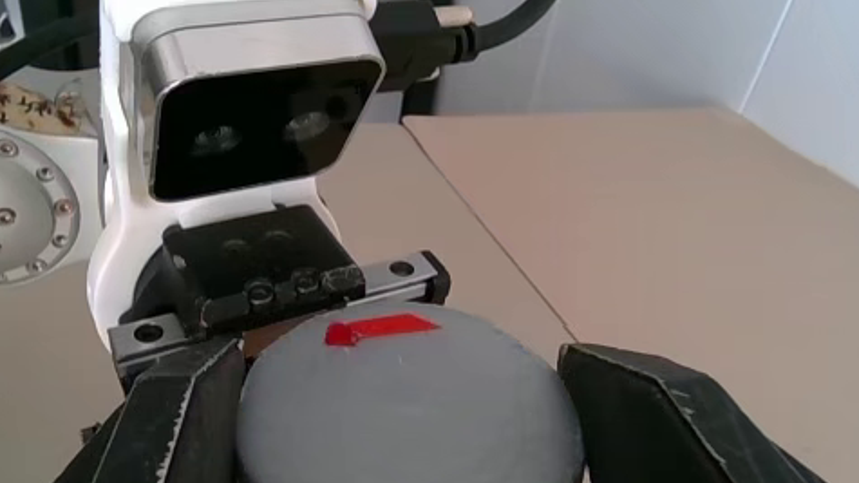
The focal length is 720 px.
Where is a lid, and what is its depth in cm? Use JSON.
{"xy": [407, 422], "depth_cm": 9.3}
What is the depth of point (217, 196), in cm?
14.9
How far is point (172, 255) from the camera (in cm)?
14.3
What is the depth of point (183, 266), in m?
0.14
